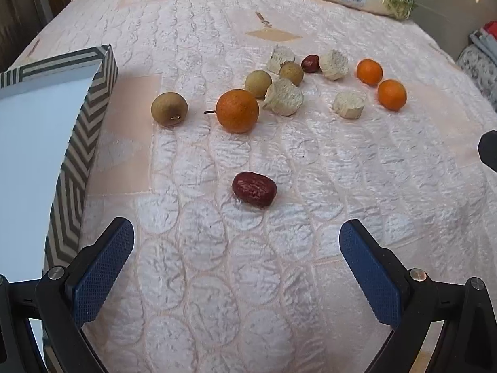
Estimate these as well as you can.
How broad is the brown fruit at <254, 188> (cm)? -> My estimate is 1.9 centimetres.
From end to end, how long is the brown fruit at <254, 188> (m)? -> Probably 0.028 metres.
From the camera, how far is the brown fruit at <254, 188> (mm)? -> Around 149 millimetres.
